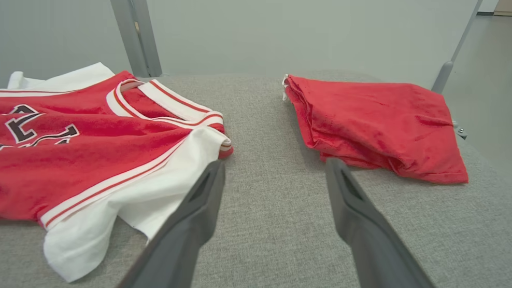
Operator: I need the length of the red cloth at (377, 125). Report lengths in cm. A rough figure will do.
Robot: Probably 16 centimeters.
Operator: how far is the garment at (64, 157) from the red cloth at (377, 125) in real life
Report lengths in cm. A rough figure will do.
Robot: Somewhere around 27 centimeters.
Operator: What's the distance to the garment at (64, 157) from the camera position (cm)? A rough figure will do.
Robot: Estimated at 21 centimeters.
